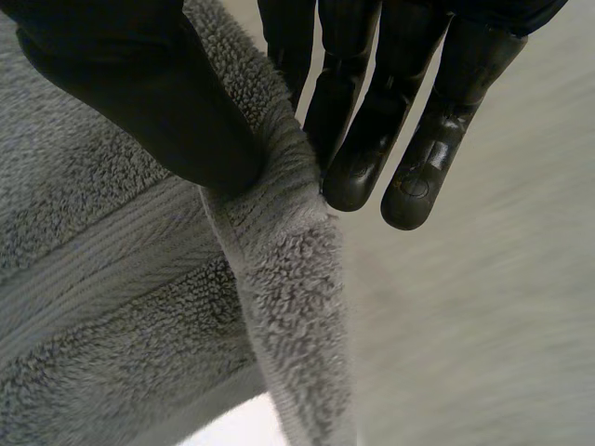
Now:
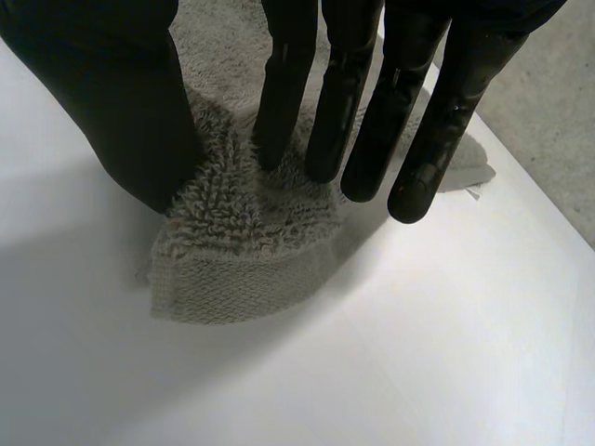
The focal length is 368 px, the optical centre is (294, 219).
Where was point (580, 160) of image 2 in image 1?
[369, 328]
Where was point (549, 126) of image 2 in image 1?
[353, 292]
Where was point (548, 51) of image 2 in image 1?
[360, 231]
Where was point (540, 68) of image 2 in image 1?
[353, 242]
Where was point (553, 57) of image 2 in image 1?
[363, 237]
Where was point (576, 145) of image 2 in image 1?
[369, 315]
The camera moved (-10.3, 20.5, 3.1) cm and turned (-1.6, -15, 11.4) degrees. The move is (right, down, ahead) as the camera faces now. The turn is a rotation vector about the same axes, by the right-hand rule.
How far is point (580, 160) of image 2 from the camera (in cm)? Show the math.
Same point in image 1: (369, 328)
Lens distortion: small
Corrected for the turn = (369, 328) rotated by (1.6, 15, -11.4) degrees = (498, 299)
Disparity in y = 299 − 160 = 139 px
Pixels from centre = 299 − 219 = 80 px
Depth = (focal length × move down − pixels from centre × move ahead) ÷ disparity = (368 × 20.5 − 80 × 3.1) ÷ 139 = (7544 − 248) ÷ 139 = 7296 ÷ 139 = 52.5 cm
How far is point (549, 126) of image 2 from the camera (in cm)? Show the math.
Same point in image 1: (353, 292)
Lens distortion: small
Corrected for the turn = (353, 292) rotated by (1.6, 15, -11.4) degrees = (471, 263)
Disparity in y = 263 − 126 = 137 px
Pixels from centre = 263 − 219 = 44 px
Depth = (focal length × move down − pixels from centre × move ahead) ÷ disparity = (368 × 20.5 − 44 × 3.1) ÷ 137 = (7544 − 136.4) ÷ 137 = 7407.6 ÷ 137 = 54.1 cm
